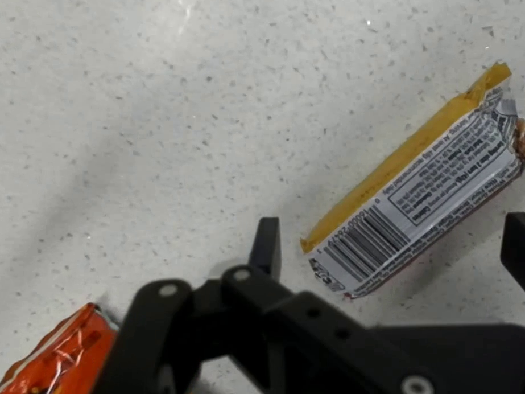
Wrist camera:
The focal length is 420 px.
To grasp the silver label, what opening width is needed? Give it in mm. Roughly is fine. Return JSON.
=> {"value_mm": 34}
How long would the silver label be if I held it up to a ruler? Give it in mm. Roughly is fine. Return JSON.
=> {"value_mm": 112}
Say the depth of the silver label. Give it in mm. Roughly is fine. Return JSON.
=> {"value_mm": 179}
